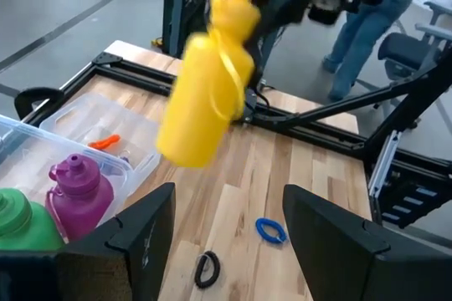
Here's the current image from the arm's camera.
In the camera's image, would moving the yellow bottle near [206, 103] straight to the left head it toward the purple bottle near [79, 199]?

yes

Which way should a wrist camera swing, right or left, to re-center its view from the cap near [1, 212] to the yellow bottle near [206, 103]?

right

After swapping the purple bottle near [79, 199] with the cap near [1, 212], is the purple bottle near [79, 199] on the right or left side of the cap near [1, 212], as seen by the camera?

left

